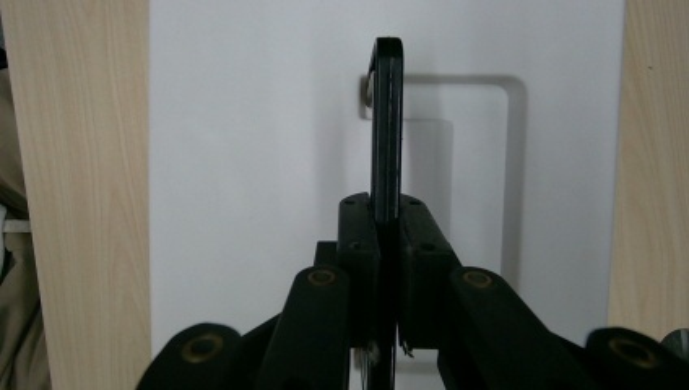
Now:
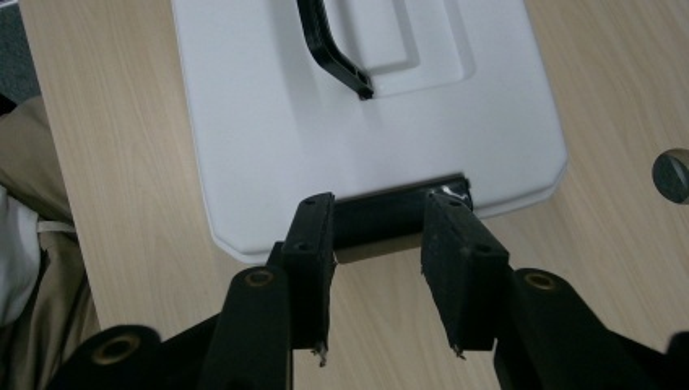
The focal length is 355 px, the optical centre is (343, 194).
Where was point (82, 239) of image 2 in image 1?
[43, 282]
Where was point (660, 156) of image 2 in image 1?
[672, 334]
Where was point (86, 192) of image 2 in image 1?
[55, 231]
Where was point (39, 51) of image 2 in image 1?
[18, 49]
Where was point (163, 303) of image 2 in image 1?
[122, 366]
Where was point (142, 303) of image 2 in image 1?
[99, 361]
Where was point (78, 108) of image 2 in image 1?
[57, 131]
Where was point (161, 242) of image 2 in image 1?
[129, 304]
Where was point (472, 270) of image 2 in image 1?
on the gripper
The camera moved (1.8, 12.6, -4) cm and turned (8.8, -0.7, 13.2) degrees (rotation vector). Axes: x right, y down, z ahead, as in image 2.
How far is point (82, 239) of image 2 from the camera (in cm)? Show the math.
In image 1: (43, 282)
Lens distortion: small
With the camera's turn undone = (43, 282) rotated by (-8.8, 0.7, -13.2) degrees = (66, 412)
Disparity in y = 412 - 239 = 173 px
Pixels from centre = 412 - 194 = 218 px
Depth = (focal length · move down - pixels from centre · move ahead) / disparity = (355 · 12.6 - 218 · (-4)) / 173 = (4473 - (-872)) / 173 = 5345 / 173 = 30.9 cm
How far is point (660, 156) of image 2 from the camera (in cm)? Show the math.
In image 1: (672, 334)
Lens distortion: small
With the camera's turn undone = (672, 334) rotated by (-8.8, 0.7, -13.2) degrees = (732, 315)
Disparity in y = 315 - 156 = 159 px
Pixels from centre = 315 - 194 = 121 px
Depth = (focal length · move down - pixels from centre · move ahead) / disparity = (355 · 12.6 - 121 · (-4)) / 159 = (4473 - (-484)) / 159 = 4957 / 159 = 31.2 cm
